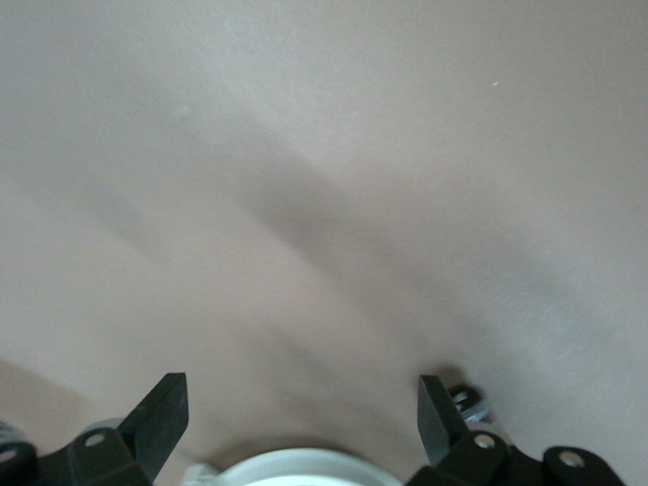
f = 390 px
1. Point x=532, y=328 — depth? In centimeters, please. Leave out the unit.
22.5
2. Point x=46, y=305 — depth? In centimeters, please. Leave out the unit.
24.5
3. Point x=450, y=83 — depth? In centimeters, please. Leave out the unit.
20.3
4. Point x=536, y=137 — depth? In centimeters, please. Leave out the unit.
20.5
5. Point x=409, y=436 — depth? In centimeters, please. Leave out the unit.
24.5
